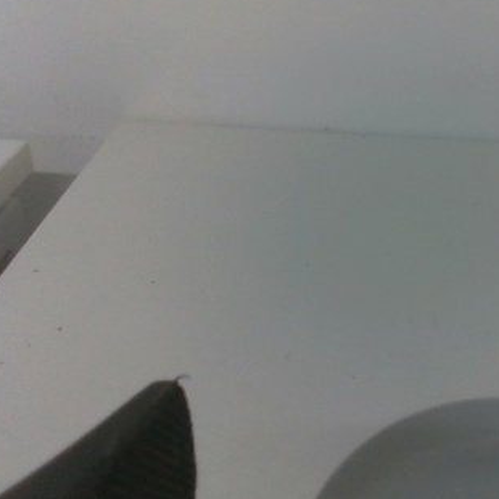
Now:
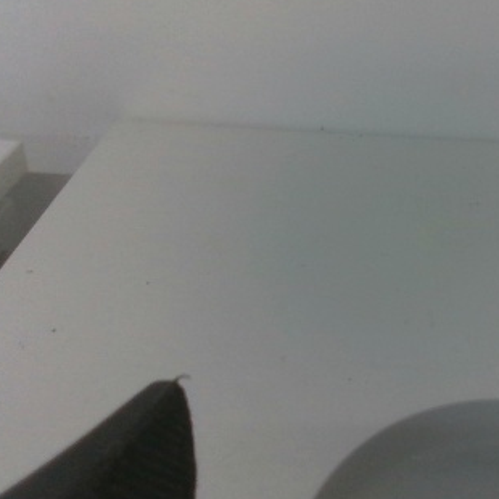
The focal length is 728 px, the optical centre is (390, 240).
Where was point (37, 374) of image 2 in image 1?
[42, 372]
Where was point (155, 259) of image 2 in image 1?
[159, 259]
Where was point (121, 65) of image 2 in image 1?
[126, 65]
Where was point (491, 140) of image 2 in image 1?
[496, 140]
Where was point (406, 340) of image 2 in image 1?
[409, 339]
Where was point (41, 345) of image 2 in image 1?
[45, 343]
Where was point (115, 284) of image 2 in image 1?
[119, 283]
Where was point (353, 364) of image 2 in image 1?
[356, 363]
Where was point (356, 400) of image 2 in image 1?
[359, 398]
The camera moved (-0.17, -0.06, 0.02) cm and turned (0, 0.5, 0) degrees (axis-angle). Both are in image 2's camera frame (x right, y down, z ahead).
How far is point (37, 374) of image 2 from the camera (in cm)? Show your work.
In image 1: (42, 372)
Lens distortion: small
Corrected for the turn = (42, 372) rotated by (0, -0.5, 0) degrees = (34, 373)
Disparity in x = 34 − 37 = -3 px, too small to triangulate
Depth ≈ 35.9 cm
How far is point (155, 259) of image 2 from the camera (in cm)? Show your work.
In image 1: (159, 259)
Lens distortion: small
Corrected for the turn = (159, 259) rotated by (0, -0.5, 0) degrees = (152, 259)
Disparity in x = 152 − 155 = -3 px, too small to triangulate
Depth ≈ 44.9 cm
